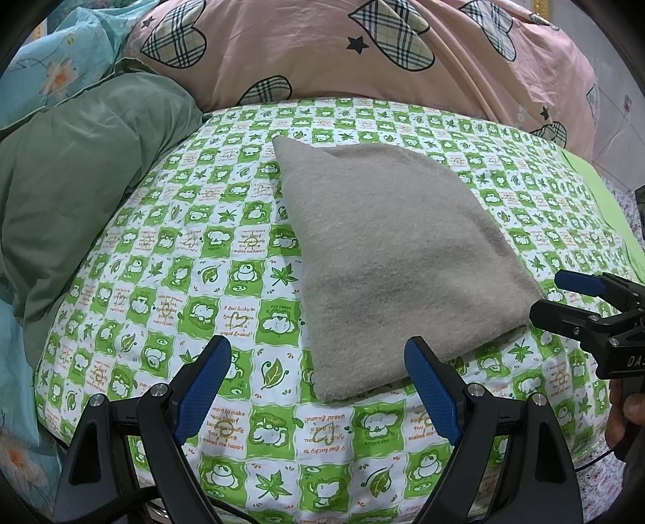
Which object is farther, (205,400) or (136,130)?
(136,130)

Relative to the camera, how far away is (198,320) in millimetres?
214

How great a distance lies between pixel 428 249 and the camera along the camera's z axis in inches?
7.65

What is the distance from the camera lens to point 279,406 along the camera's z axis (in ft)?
0.549

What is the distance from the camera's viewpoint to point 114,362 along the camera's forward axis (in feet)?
0.591

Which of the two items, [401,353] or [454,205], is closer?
[401,353]

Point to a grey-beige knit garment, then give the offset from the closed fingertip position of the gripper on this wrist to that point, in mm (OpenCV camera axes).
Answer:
(399, 258), offset (65, -45, 59)

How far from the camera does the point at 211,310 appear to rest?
0.220m

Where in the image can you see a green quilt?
(77,186)

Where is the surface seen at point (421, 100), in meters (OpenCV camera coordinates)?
(0.241, -0.392, 0.439)

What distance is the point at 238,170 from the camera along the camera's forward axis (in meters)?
0.353

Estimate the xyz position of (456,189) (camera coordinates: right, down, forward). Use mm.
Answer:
(167, -98, 253)

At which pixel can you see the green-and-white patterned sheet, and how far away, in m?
[226, 278], 0.243 m

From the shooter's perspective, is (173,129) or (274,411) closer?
(274,411)

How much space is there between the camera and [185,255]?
0.260 m

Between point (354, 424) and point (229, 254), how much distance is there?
0.681 feet

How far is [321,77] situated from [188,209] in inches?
15.40

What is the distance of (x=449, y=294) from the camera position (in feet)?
0.602

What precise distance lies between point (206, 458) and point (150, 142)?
19.69 inches

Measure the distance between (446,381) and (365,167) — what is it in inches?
9.78
